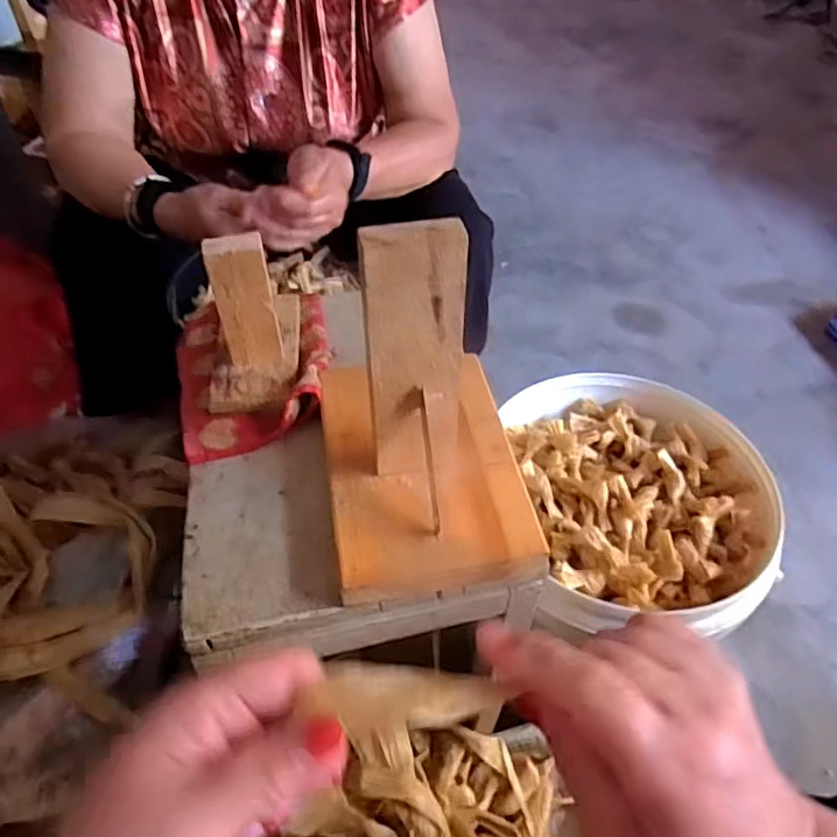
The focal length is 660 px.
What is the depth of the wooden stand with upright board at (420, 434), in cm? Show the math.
Opposite edges: (398, 223), (446, 593)
True span: about 24.3 cm
Span in the image = sqrt((446 - 398)^2 + (593 - 223)^2) = 373 px
Distance from the camera = focal length * true span / span in the image = 660 * 24.3 / 373 = 43.0 cm
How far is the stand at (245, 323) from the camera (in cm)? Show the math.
Opposite edges: (249, 233), (254, 411)
True span: about 15.0 cm
Span in the image = sqrt((254 - 249)^2 + (411 - 233)^2) = 178 px
Distance from the camera = focal length * true span / span in the image = 660 * 15.0 / 178 = 55.6 cm
